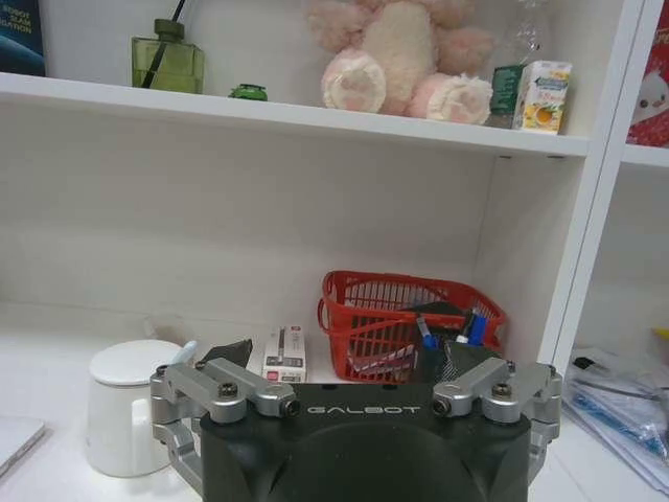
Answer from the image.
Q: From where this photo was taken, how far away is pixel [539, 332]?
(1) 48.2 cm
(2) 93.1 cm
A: (1) 48.2 cm
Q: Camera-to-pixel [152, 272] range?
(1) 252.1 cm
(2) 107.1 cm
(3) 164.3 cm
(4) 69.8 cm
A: (4) 69.8 cm
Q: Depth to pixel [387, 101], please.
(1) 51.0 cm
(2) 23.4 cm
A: (1) 51.0 cm
